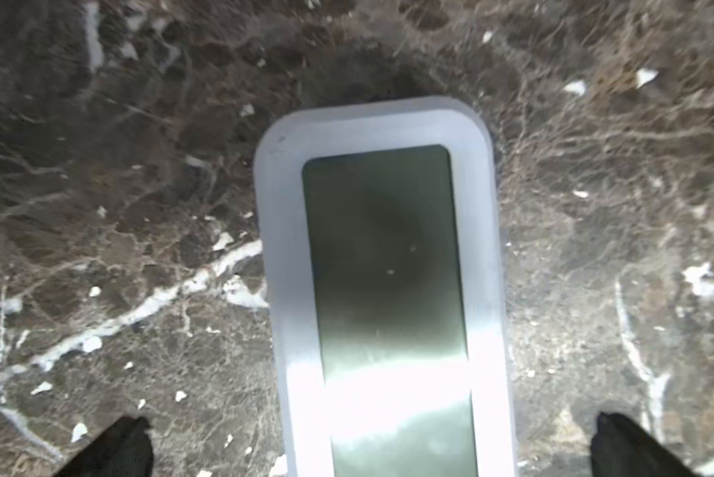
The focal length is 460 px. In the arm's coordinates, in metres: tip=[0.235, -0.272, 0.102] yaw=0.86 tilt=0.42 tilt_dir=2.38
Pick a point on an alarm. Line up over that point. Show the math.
Alarm: pixel (386, 330)
Spot straight below the gripper: (359, 340)
Error right in the picture ≈ 0.009 m
Error up in the picture ≈ 0.002 m
Picture right, in the arm's axes = (cos(yaw), sin(yaw)) = (cos(0.86), sin(0.86)) = (0.652, 0.758)
Picture up, in the arm's axes = (-sin(yaw), cos(yaw)) = (-0.758, 0.652)
Move = error right × picture right + error up × picture up = 0.009 × (0.652, 0.758) + 0.002 × (-0.758, 0.652) = (0.004, 0.008) m
Target = tip + move = (0.235, -0.272) + (0.004, 0.008) = (0.239, -0.264) m
Distance to move = √(0.004² + 0.008²) = 0.009 m
Lined up before moving (within 0.02 m)? 0.009 < 0.02, so yes
